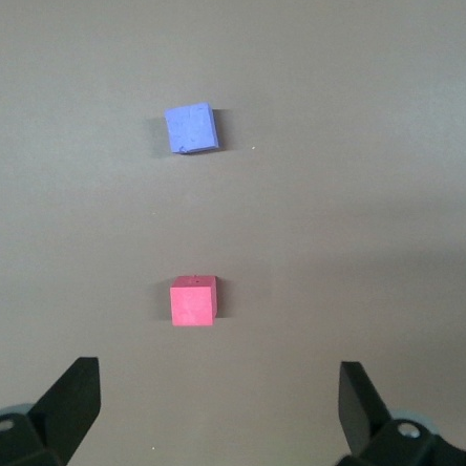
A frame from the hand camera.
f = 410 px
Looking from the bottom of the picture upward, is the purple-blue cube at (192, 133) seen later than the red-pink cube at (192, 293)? yes
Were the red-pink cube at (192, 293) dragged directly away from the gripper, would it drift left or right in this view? left
